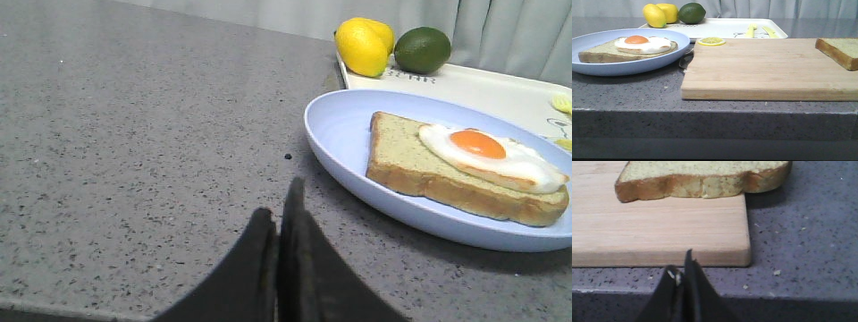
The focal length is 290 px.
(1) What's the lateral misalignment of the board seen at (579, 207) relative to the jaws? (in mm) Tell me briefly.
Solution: Looks like 85 mm to the left.
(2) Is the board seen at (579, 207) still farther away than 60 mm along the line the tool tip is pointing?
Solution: yep
